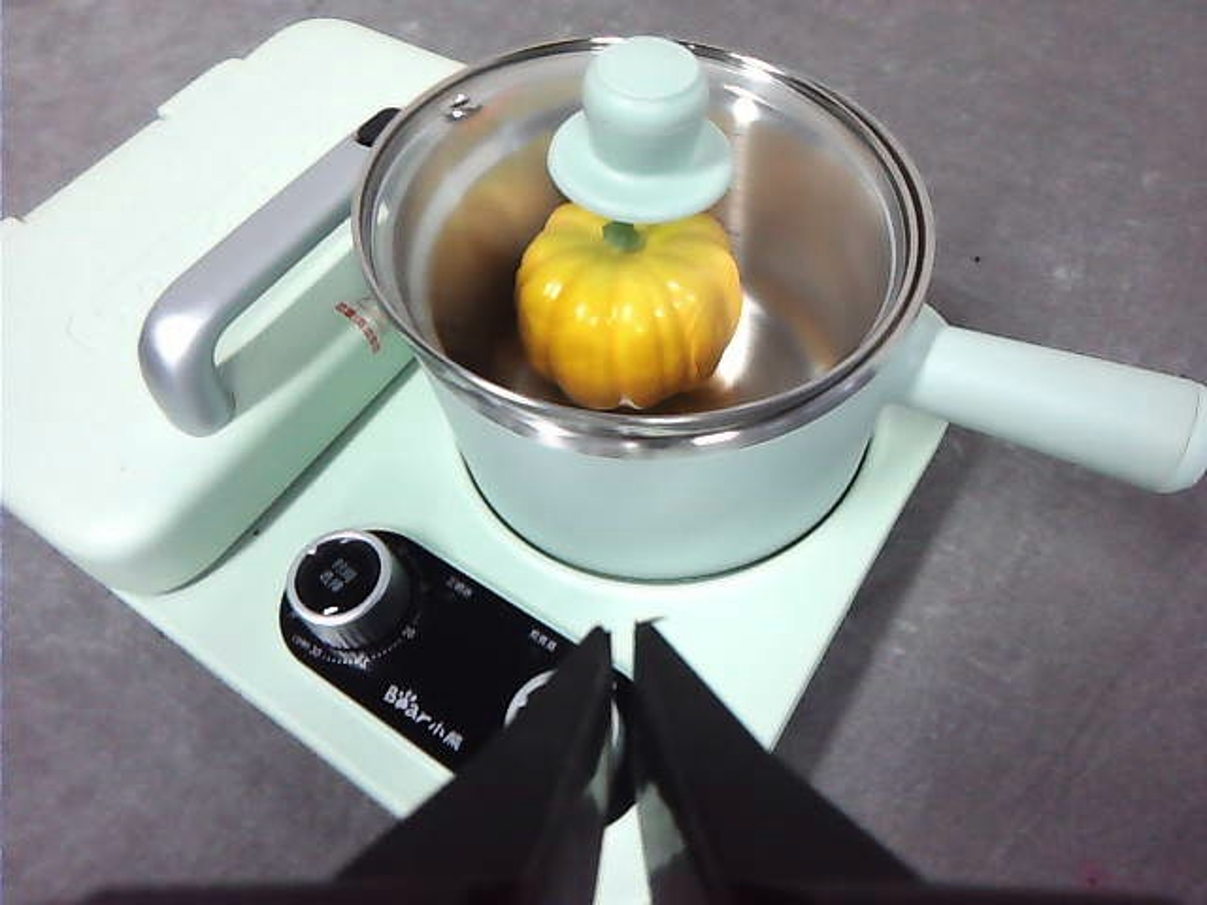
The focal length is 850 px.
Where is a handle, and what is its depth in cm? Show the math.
Pixel: (1124, 423)
Endpoints: (1048, 453), (1074, 354)
Size in the image = √((1074 − 1048)² + (453 − 354)²) = 102 px
True size ≈ 2.8 cm
Distance = focal length × true size / size in the image = 850 × 2.8 / 102 = 23.3 cm
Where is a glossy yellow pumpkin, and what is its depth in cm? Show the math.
Pixel: (630, 310)
Endpoints: (517, 301), (739, 319)
Size in the image = √((739 − 517)² + (319 − 301)²) = 223 px
True size ≈ 7.7 cm
Distance = focal length × true size / size in the image = 850 × 7.7 / 223 = 29.3 cm
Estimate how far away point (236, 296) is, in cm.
26.1
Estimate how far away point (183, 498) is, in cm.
26.8
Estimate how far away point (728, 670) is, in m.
0.259
